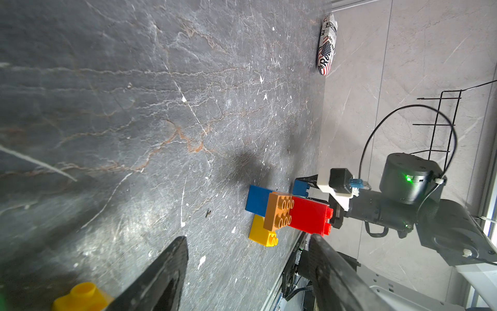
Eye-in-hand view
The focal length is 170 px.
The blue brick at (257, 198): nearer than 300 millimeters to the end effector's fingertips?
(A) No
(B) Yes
B

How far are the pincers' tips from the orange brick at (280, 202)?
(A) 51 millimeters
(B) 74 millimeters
B

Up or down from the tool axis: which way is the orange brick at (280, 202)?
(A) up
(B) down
B

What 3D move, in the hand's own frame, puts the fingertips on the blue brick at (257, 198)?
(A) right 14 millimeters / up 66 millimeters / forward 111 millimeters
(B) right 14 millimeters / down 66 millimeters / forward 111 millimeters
B

